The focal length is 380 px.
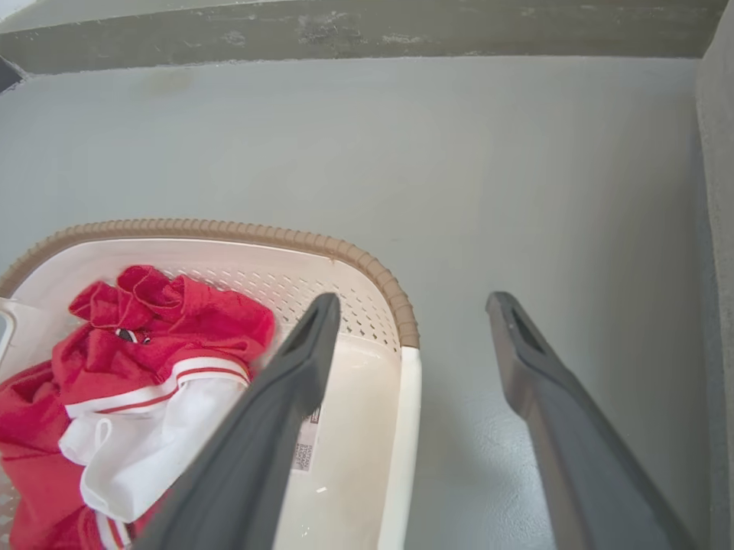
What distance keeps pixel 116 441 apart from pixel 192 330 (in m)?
0.085

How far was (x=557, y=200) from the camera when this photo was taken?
327 millimetres

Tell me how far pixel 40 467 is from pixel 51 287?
4.70 inches

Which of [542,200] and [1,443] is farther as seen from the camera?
[542,200]

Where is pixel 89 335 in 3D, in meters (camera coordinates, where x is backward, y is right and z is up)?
(-0.272, -0.192, -0.042)

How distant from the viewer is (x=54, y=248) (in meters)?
0.264

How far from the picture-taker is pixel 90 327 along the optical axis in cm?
27.9

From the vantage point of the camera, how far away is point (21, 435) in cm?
24.8

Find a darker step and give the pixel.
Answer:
[339, 30]

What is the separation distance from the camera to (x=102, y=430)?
0.239 metres

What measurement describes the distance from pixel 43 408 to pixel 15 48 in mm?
689

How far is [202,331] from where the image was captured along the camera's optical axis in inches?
11.58

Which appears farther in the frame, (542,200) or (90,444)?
(542,200)

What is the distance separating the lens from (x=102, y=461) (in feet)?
0.740

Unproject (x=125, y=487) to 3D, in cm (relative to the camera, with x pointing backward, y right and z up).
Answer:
(-22.6, -14.2, -12.5)

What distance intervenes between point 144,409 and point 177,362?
0.114 feet

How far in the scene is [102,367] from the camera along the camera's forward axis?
0.265 metres
